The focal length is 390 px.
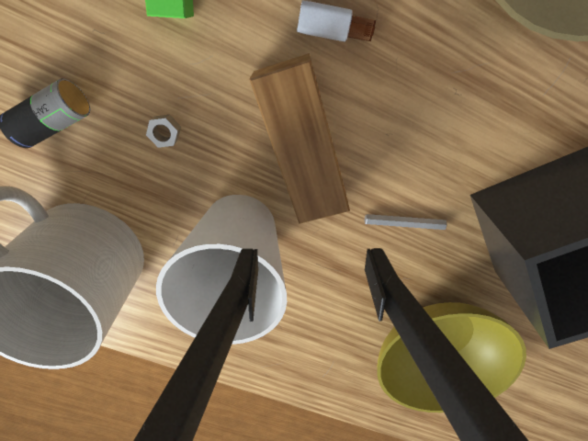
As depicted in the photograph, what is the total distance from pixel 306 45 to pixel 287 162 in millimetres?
74

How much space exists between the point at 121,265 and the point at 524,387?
41.1 centimetres

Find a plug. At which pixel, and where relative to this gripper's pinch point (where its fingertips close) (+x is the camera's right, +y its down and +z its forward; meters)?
[333,22], offset (0.016, -0.131, 0.072)

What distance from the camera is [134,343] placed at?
38.5 centimetres

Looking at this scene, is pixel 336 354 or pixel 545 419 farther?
pixel 545 419

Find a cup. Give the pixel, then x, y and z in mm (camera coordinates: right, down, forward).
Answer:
[214,268], at (-61, 37, 303)

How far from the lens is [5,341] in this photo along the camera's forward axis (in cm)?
28.0

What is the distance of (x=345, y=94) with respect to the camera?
0.26m

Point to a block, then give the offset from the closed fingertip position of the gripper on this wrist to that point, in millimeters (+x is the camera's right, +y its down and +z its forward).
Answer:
(300,137), offset (-3, -68, 91)

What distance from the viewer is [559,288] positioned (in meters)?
0.29

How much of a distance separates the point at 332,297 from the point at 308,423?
1825mm

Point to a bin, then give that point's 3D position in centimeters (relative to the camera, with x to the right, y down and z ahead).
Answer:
(539, 232), at (14.8, 0.7, 23.7)

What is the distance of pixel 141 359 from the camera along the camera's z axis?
5.621 ft

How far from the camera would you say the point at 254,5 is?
238mm

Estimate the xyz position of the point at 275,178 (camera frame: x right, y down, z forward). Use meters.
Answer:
(-0.014, -0.031, 0.295)

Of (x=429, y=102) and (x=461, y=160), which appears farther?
(x=461, y=160)

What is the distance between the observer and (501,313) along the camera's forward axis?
0.36 metres

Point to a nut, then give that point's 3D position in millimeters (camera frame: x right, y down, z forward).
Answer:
[155, 134], at (-96, -59, 272)

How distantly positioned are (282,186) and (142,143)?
105 mm

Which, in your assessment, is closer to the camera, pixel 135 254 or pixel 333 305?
pixel 135 254

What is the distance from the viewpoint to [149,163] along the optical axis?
0.29m

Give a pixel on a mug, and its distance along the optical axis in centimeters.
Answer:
(73,262), 25.8 centimeters

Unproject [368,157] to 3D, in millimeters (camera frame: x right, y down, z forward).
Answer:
(54, -46, 286)
